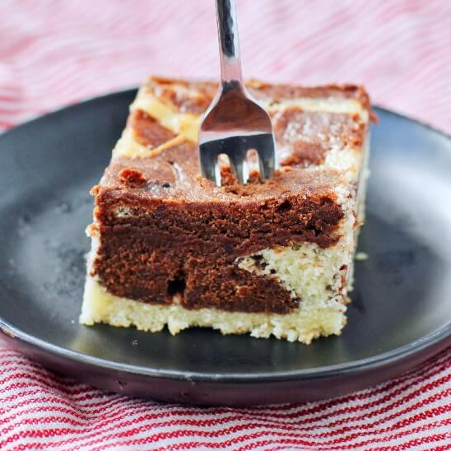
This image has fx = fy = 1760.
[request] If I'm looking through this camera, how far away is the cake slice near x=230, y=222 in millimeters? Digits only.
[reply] 465
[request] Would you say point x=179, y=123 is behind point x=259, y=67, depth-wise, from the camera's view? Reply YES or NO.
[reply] NO
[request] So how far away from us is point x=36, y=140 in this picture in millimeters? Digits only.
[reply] 543
